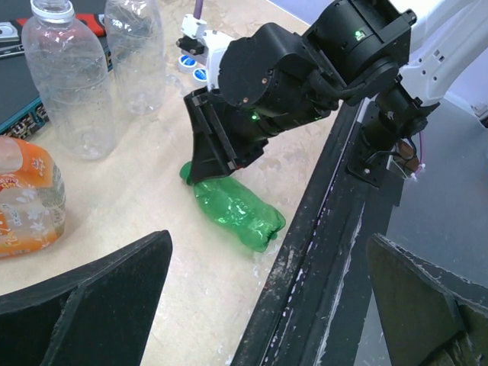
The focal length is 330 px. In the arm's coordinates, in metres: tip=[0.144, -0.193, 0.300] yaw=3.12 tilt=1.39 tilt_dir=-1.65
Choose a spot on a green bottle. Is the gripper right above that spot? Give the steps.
Green bottle: at (231, 205)
Where the gripper would land: (198, 325)
Error right in the picture ≈ 0.019 m
Error up in the picture ≈ 0.141 m
Picture right, in the arm's axes = (cos(yaw), sin(yaw)) = (cos(3.12), sin(3.12)) = (-1.000, 0.022)
Picture up, in the arm's axes = (-sin(yaw), cos(yaw)) = (-0.022, -1.000)
Move = error right * picture right + error up * picture up = 0.019 * (-1.000, 0.022) + 0.141 * (-0.022, -1.000) = (-0.022, -0.141) m
Goal = tip + move = (0.144, -0.193) + (-0.022, -0.141) = (0.122, -0.334) m
Length of the move = sqrt((-0.022)^2 + (-0.141)^2) = 0.143 m
Lined up (within 0.02 m)? 0.143 >= 0.02, so no
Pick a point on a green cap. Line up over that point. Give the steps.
Green cap: at (184, 173)
Where the gripper would land: (198, 325)
Error right in the picture ≈ -0.047 m
Error up in the picture ≈ 0.194 m
Picture right, in the arm's axes = (cos(yaw), sin(yaw)) = (cos(3.12), sin(3.12)) = (-1.000, 0.022)
Picture up, in the arm's axes = (-sin(yaw), cos(yaw)) = (-0.022, -1.000)
Move = error right * picture right + error up * picture up = -0.047 * (-1.000, 0.022) + 0.194 * (-0.022, -1.000) = (0.043, -0.195) m
Goal = tip + move = (0.144, -0.193) + (0.043, -0.195) = (0.187, -0.388) m
Length of the move = sqrt(0.043^2 + (-0.195)^2) = 0.200 m
Lined up before the move (within 0.02 m)? 0.200 >= 0.02, so no
